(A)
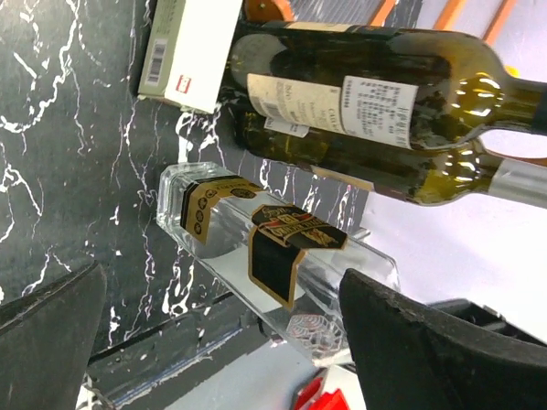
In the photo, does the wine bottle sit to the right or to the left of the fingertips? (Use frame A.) right
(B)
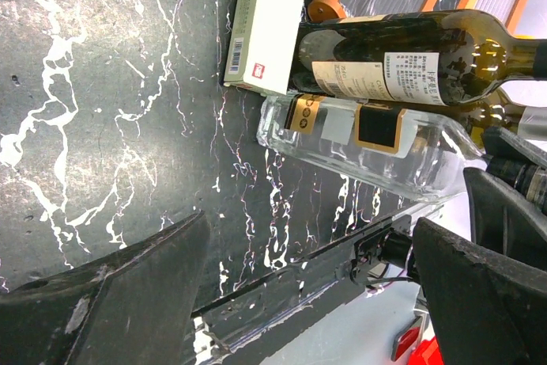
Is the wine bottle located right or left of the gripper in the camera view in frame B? right
